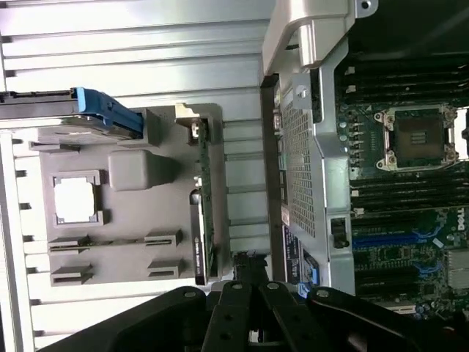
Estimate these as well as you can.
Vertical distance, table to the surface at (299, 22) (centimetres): 16.0
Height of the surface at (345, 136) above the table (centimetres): 1.9
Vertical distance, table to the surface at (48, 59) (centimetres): 0.0
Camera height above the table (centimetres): 35.1
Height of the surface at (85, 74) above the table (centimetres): 0.0
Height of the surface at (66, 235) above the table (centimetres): 1.6
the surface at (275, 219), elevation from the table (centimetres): 1.6
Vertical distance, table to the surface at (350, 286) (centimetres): 16.7
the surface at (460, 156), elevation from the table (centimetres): 2.0
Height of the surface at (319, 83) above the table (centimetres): 14.9
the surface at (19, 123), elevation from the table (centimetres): 15.8
